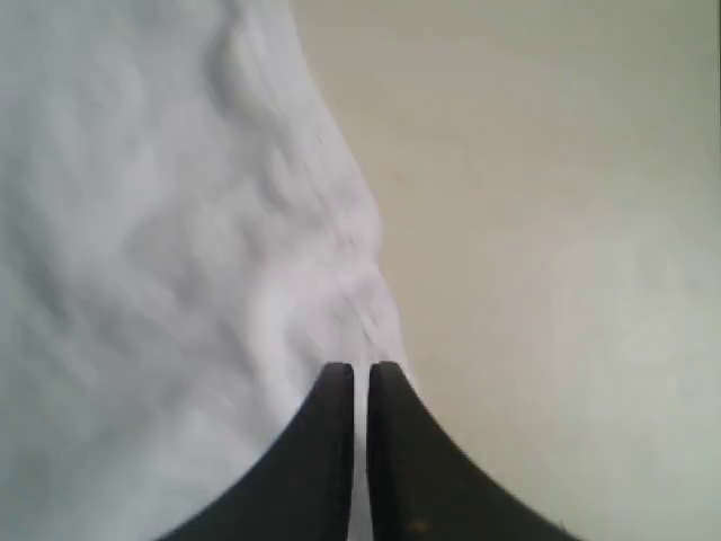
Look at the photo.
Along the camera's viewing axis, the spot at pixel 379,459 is 4 inches out.
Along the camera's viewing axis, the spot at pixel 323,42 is 9 inches out.
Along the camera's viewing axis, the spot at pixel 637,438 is 10 inches out.
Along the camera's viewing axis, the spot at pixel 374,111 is 9 inches out.
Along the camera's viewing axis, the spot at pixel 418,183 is 9 inches out.
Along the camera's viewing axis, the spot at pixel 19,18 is 8 inches out.
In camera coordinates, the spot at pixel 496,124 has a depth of 10 inches.
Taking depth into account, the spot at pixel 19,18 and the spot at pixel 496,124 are 8 inches apart.
